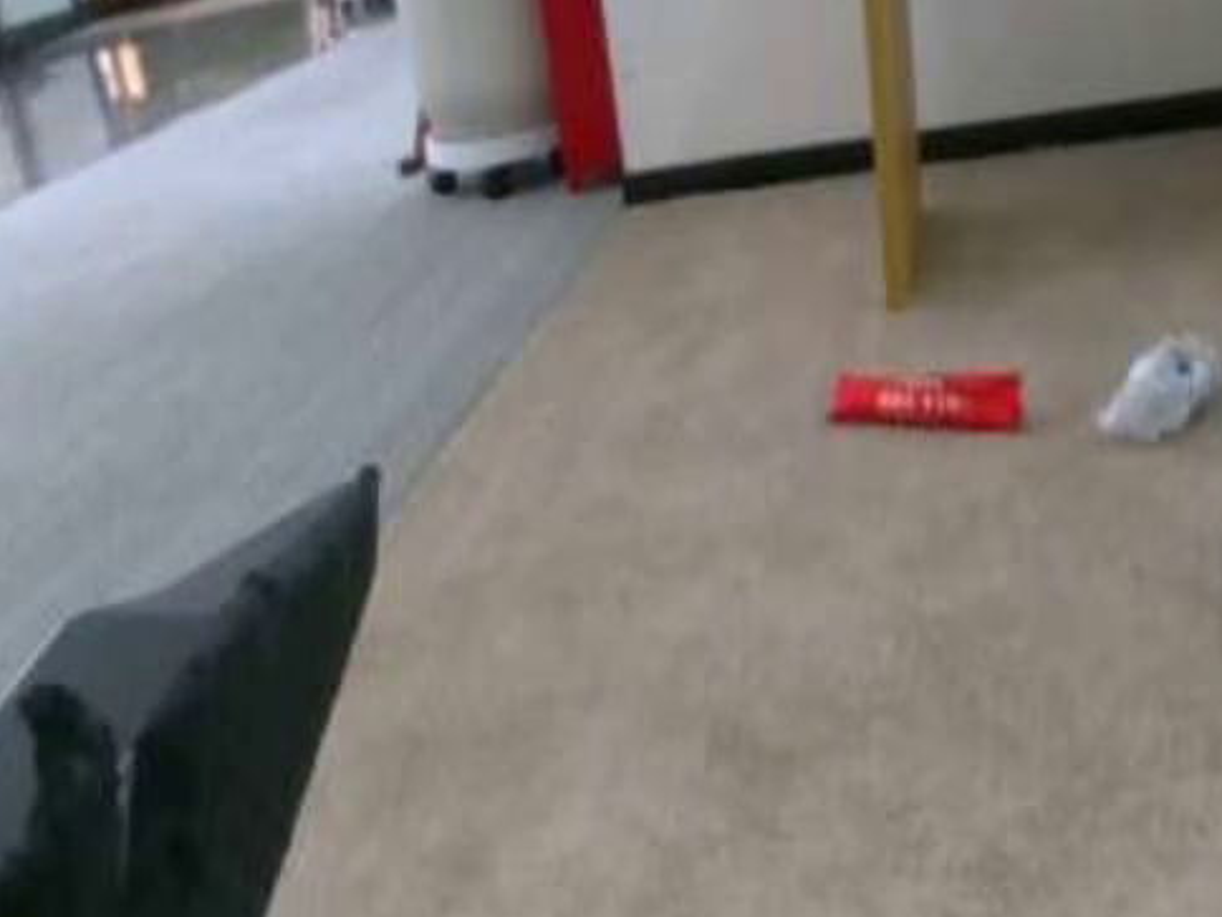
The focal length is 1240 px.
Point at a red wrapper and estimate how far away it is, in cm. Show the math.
Position in the image: (912, 400)
Opposite edges: (831, 401), (1021, 401)
Span in pixels = 1021 - 831 = 190 px
True span ≈ 21.0 cm
Distance from the camera = focal length × true span / span in pixels = 1240 × 21.0 / 190 = 137.1 cm
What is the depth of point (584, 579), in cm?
122.4
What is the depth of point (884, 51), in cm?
154.7
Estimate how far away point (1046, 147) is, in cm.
215.9
